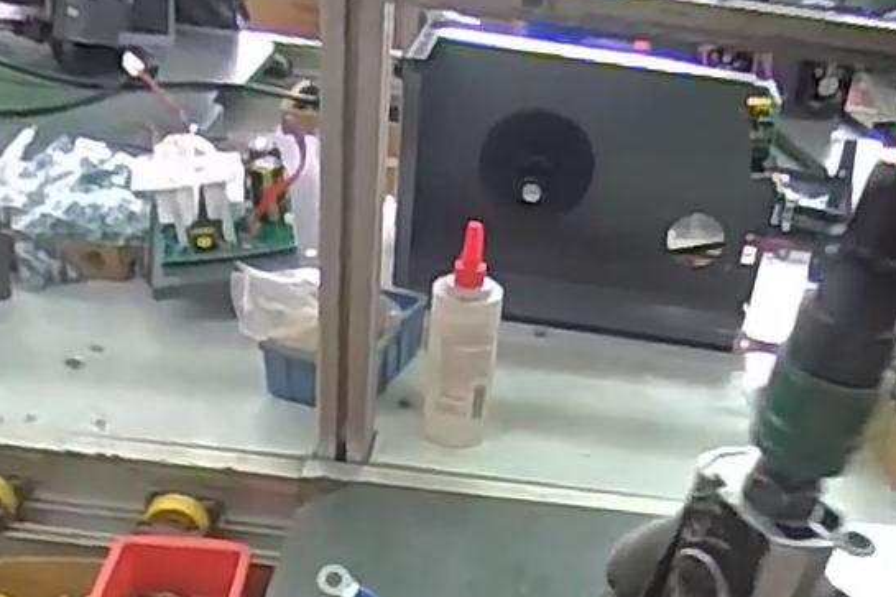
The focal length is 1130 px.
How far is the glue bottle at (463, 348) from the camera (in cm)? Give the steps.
Endpoints: (476, 220), (450, 446)
Real size ≈ 17.6 cm
Size in the image = √((476 - 450)² + (446 - 220)²) = 227 px
Distance = focal length · real size / size in the image = 1130 · 17.6 / 227 = 87.6 cm
